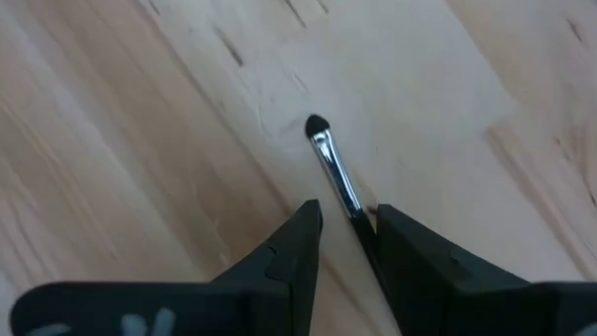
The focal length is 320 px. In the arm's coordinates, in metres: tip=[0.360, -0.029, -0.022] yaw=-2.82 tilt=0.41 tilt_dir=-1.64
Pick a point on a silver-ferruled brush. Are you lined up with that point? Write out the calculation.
Silver-ferruled brush: pixel (331, 158)
Going straight down, the gripper lands at: (348, 215)
Offset right in the image ~ -0.007 m
Offset up in the image ~ 0.019 m
Image right, in the arm's axes = (cos(yaw), sin(yaw)) = (cos(-2.82), sin(-2.82)) = (-0.949, -0.316)
Image up, in the arm's axes = (-sin(yaw), cos(yaw)) = (0.316, -0.949)
Move = offset right * image right + offset up * image up = -0.007 * (-0.949, -0.316) + 0.019 * (0.316, -0.949) = (0.013, -0.016) m
New position = tip + move = (0.360, -0.029) + (0.013, -0.016) = (0.373, -0.045) m
Distance to move = sqrt(0.013**2 + (-0.016)**2) = 0.021 m
Lined up (within 0.02 m)? 0.021 >= 0.02, so no
